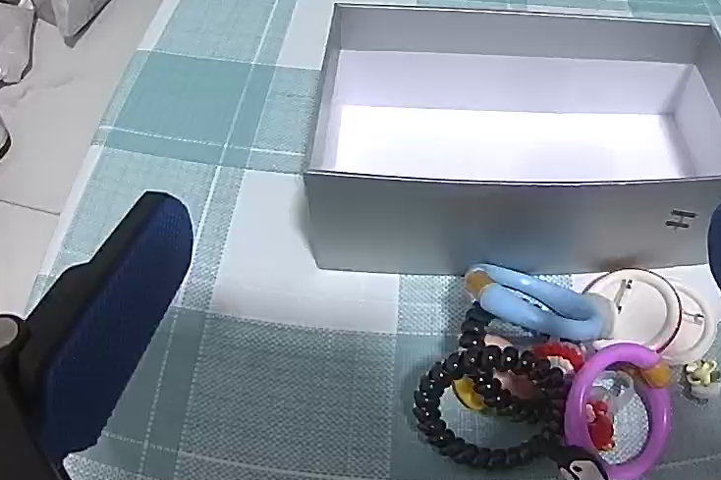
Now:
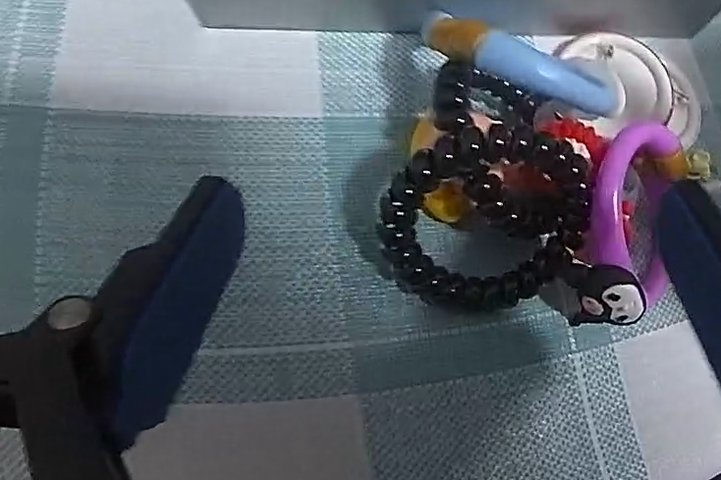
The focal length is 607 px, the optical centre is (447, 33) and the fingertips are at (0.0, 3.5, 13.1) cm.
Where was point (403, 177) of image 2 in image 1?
[427, 378]
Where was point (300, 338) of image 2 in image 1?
[356, 473]
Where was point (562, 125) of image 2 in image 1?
[545, 347]
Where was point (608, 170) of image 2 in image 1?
[577, 380]
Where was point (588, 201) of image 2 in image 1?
[564, 401]
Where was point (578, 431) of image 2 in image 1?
out of view
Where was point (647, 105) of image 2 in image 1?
[656, 325]
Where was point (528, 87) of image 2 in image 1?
[519, 324]
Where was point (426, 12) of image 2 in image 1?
[481, 262]
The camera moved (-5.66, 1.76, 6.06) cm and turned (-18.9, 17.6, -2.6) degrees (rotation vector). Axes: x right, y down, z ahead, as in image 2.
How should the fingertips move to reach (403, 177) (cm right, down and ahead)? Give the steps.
In image 1: (427, 378)
Lens distortion: large, but it has little effect on this depth
With the camera's turn undone = (427, 378) rotated by (18.9, -17.6, 2.6) degrees = (234, 154)
Disparity in x = 234 - 403 = -169 px
Pixels from centre = 234 - 447 = -213 px
Depth = (focal length · move right - pixels from centre · move ahead) / disparity = (607 · (-5.66) - (-213) · 6.06) / (-169) = (-3435.62 - (-1290.78)) / (-169) = -2144.84 / (-169) = 12.7 cm
Right of the camera = (x - centre x) · depth / focal length = (403 - 447) · 12.7 / 607 = -0.9 cm
Down from the camera = (y - centre y) · depth / focal length = (177 - 33) · 12.7 / 607 = 3.0 cm
From the fingertips = (right, down, depth) - fingertips = (-0.9, 3.0, 12.7) - (0.0, 3.5, 13.1) = (-0.9, -0.5, -0.4) cm
Is that point where the fingertips would close? yes
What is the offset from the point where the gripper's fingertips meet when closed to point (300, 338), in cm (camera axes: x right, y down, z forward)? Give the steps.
In image 1: (356, 473)
Lens distortion: large, but it has little effect on this depth
With the camera's turn undone = (356, 473) rotated by (18.9, -17.6, 2.6) degrees = (166, 236)
Disparity in x = 166 - 300 = -134 px
Pixels from centre = 166 - 447 = -281 px
Depth = (focal length · move right - pixels from centre · move ahead) / disparity = (607 · (-5.66) - (-281) · 6.06) / (-134) = (-3435.62 - (-1702.86)) / (-134) = -1732.76 / (-134) = 12.9 cm
Right of the camera ≈ -3.6 cm
Down from the camera ≈ 7.2 cm
From the fingertips = (right, down, depth) - fingertips = (-3.6, 7.2, 12.9) - (0.0, 3.5, 13.1) = (-3.6, 3.7, -0.2) cm
Is that point where the fingertips would close? no
